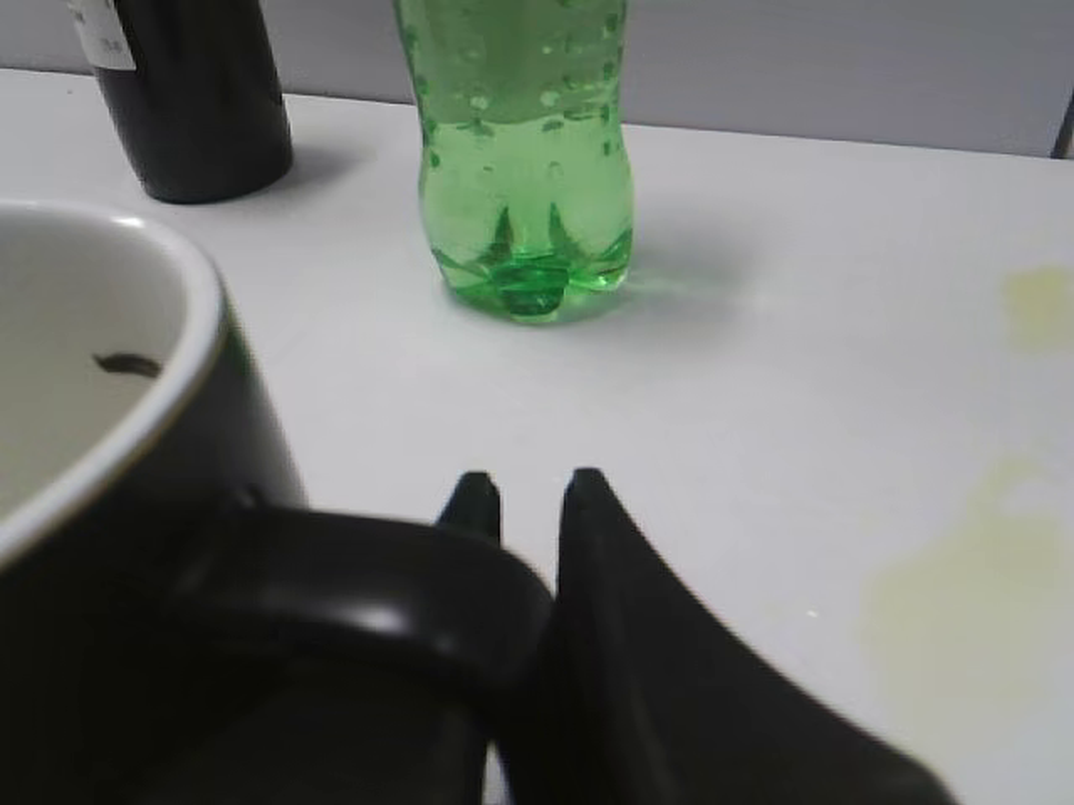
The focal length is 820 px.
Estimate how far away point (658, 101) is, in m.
0.33
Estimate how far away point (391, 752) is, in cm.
6.1
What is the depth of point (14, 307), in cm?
10.7
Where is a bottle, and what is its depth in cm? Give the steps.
Location: (185, 67)
Opposite edges: (109, 109), (274, 66)
Size in the image = √((274 − 109)² + (109 − 66)²) = 171 px
Actual size ≈ 5.9 cm
Distance from the camera = focal length × actual size / size in the image = 820 × 5.9 / 171 = 28.3 cm
